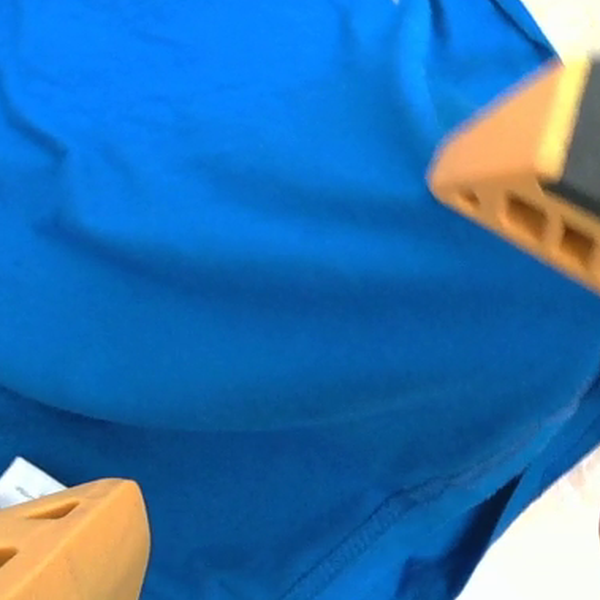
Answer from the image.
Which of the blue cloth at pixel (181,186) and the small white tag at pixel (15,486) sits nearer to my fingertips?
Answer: small white tag
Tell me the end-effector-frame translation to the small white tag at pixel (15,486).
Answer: left: 4.9 inches / down: 3.6 inches / forward: 3.6 inches
